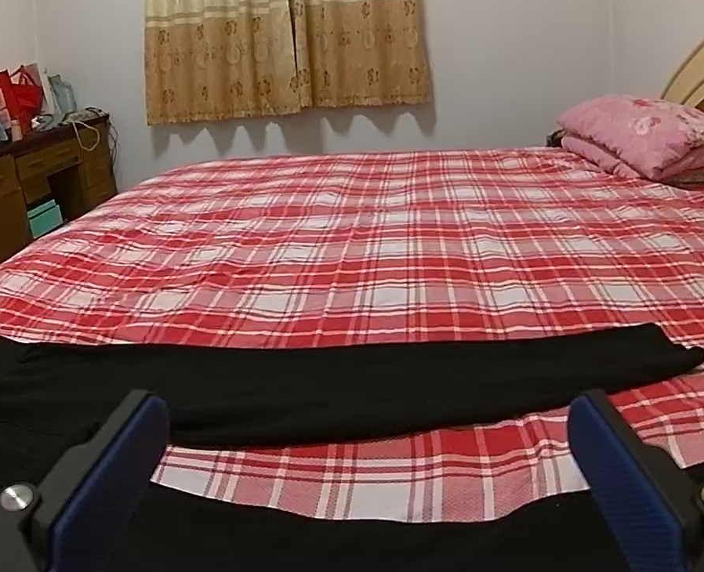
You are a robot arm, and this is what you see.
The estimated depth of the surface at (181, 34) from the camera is 2.2 metres.
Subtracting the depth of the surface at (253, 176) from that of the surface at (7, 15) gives 0.6 metres.
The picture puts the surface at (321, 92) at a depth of 2.3 metres.
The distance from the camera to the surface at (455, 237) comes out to 0.8 metres.
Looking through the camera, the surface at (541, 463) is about 0.3 metres away.
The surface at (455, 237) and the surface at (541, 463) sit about 0.5 metres from each other.
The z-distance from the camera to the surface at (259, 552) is 0.3 metres.
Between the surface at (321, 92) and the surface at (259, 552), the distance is 2.3 metres.
